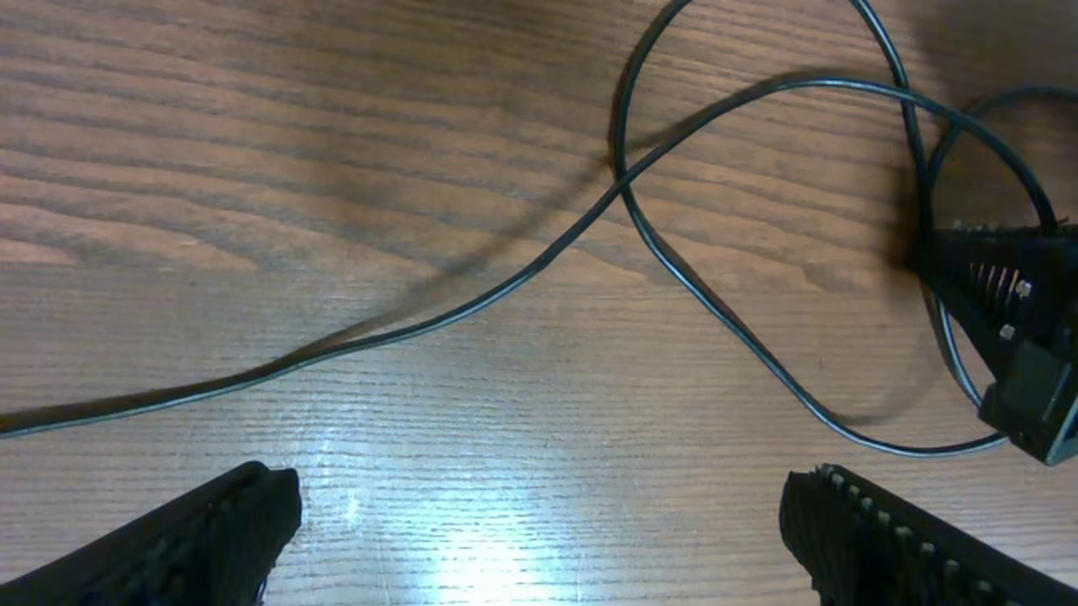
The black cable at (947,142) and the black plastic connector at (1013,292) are 8.7 cm apart.
